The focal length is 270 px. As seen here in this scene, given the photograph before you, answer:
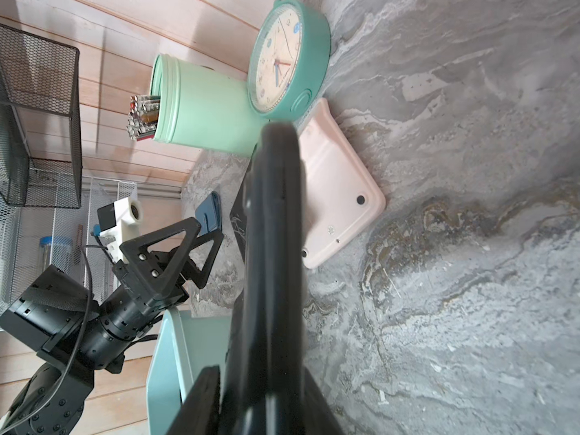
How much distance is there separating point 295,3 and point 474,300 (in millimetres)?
319

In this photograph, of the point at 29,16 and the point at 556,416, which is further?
the point at 29,16

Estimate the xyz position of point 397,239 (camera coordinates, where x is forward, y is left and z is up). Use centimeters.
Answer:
(24.6, -8.9, -1.8)

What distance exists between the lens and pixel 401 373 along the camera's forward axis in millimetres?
236

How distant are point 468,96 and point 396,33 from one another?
9.1cm

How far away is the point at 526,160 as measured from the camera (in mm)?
183

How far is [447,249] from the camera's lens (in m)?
0.214

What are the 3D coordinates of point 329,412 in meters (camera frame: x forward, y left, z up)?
(0.072, -0.010, -0.048)

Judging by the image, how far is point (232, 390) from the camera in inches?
2.58

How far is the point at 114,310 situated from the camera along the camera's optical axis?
0.896ft

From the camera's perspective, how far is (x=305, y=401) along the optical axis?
7.4 cm

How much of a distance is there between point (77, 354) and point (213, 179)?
0.400 meters

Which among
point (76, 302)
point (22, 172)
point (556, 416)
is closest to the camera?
point (556, 416)

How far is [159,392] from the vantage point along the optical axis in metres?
0.374

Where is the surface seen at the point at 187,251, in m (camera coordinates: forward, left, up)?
(0.271, 0.108, -0.033)

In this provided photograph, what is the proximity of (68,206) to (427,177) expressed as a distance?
68.5 centimetres

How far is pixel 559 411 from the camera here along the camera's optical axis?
0.166 meters

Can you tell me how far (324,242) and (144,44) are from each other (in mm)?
429

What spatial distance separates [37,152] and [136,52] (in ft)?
1.107

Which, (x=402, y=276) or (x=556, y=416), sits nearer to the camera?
(x=556, y=416)

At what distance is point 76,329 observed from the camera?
268mm

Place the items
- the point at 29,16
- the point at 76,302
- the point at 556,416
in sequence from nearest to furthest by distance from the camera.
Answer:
the point at 556,416 < the point at 76,302 < the point at 29,16

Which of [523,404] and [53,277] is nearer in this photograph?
[523,404]
